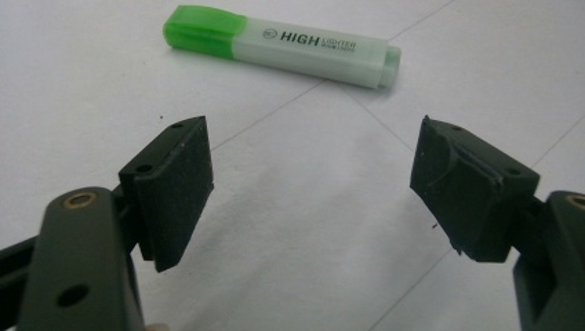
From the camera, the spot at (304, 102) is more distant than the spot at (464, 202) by 6.5cm.
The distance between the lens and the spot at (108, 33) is 17.1cm.
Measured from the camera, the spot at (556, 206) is 6.7cm away.
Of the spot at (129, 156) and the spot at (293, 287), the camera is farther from the spot at (129, 156).
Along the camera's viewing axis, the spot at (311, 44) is 14.3cm out.
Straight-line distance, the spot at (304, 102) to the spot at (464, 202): 8.7cm.
